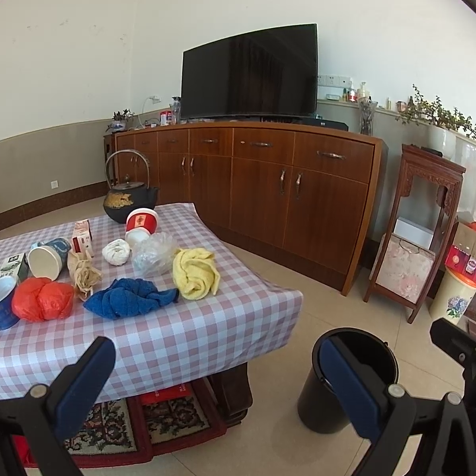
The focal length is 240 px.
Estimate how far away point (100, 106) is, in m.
2.17
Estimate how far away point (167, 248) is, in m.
0.38
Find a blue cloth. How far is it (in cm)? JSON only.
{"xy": [131, 302], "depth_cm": 28.6}
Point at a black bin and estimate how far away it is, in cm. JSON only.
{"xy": [320, 402], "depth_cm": 47.1}
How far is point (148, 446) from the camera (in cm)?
42.9
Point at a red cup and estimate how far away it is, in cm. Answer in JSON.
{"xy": [142, 223], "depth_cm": 46.1}
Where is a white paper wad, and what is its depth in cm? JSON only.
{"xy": [116, 252], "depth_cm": 41.8}
